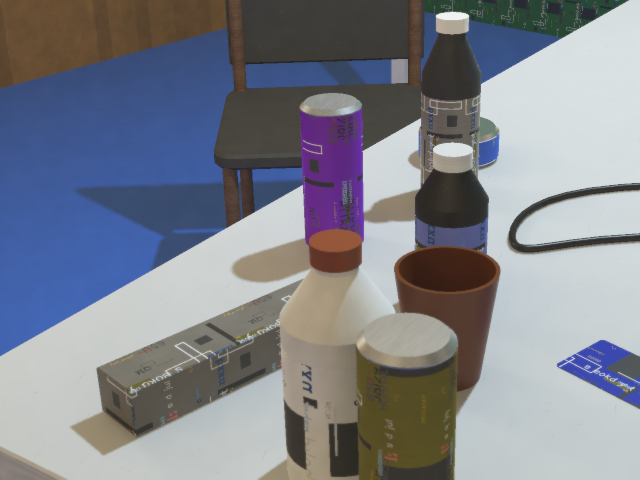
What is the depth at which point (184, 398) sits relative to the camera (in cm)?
72.7

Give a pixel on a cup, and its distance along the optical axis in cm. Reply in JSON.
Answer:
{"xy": [452, 306], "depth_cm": 70.6}

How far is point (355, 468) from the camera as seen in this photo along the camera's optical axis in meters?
0.633

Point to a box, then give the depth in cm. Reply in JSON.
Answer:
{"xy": [194, 365], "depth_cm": 72.4}

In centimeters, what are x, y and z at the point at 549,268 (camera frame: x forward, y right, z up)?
(91.1, 19.5, -2.4)

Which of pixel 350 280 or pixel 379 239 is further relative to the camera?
pixel 379 239

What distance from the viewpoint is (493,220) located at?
3.288 ft

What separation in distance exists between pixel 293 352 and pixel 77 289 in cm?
198.2

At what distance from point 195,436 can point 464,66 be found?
0.453 metres

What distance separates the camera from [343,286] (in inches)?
23.63

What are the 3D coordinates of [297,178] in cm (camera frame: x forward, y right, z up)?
(309.0, -6.5, 17.7)

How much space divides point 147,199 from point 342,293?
244.1 cm

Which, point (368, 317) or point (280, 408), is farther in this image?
point (280, 408)

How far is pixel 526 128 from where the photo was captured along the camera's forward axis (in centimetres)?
122.6

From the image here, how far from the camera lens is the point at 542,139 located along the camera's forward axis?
1.192 metres

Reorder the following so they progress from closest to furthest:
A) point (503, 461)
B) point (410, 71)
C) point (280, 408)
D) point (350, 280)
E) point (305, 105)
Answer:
point (350, 280)
point (503, 461)
point (280, 408)
point (305, 105)
point (410, 71)

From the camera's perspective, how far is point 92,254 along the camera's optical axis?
2.680 m

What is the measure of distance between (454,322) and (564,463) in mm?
114

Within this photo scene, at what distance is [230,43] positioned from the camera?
2.296 metres
